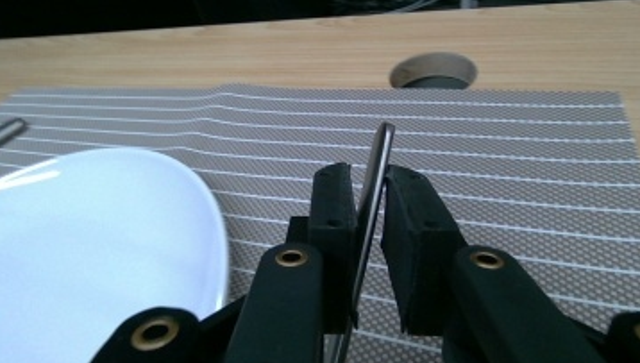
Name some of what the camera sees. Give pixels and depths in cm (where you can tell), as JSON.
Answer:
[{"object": "plate", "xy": [72, 253], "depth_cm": 18.2}, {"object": "thin metal utensil handle", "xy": [367, 217]}]

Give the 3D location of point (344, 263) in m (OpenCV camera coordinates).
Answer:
(0.005, 0.016, 0.077)

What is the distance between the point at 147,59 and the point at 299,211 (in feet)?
0.799

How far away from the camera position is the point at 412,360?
120 mm

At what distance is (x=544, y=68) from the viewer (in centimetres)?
20.5

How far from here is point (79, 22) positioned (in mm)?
1225

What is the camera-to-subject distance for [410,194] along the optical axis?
0.087 metres

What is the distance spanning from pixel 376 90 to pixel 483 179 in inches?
3.56

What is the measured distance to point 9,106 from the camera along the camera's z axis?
0.330m

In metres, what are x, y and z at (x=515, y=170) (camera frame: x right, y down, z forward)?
(0.083, -0.005, 0.161)

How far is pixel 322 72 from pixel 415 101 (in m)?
0.073

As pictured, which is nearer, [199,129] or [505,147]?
[505,147]

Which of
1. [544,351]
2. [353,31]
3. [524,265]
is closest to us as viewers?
[544,351]

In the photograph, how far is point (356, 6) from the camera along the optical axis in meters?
1.793

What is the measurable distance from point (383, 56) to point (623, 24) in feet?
0.462

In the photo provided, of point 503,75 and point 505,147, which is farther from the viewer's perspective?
point 503,75

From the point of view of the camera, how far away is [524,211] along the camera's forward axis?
0.147 meters

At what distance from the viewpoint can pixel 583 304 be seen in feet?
0.390
